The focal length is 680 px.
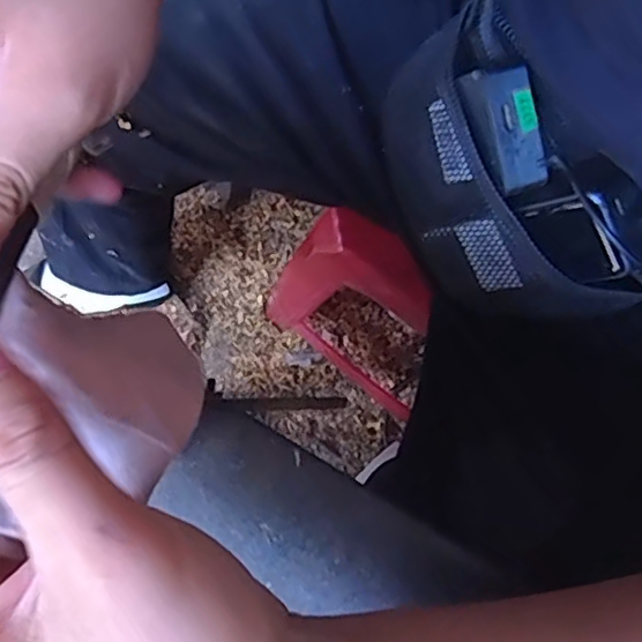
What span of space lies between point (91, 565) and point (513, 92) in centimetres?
33.4

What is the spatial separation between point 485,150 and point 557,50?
0.06 metres

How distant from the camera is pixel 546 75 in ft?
1.22

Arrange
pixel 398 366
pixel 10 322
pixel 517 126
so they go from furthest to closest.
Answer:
pixel 398 366 > pixel 517 126 > pixel 10 322

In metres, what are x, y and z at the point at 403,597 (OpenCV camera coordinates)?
(0.031, 0.102, 0.255)

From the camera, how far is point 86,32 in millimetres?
185

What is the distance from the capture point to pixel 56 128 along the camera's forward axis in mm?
187

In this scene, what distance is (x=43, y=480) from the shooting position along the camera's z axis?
0.477 ft

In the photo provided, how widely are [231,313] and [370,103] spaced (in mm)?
574

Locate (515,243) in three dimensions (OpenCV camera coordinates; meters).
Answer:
(0.112, -0.045, 0.394)

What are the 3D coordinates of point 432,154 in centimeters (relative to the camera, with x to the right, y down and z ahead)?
(7.1, -10.7, 43.6)

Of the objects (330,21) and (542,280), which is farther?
(330,21)

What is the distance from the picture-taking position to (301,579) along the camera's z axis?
25.8 centimetres

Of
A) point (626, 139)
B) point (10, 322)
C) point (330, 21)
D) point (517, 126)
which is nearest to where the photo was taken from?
point (10, 322)

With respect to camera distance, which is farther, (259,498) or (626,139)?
(626,139)

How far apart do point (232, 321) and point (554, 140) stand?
0.66 meters

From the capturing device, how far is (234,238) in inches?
40.48

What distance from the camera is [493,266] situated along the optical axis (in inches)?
16.66

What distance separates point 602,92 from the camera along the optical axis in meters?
0.33

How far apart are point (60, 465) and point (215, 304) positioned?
0.86m

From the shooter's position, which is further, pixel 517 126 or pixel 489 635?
pixel 517 126

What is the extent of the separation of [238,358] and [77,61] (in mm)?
810

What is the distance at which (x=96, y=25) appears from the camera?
0.19 m
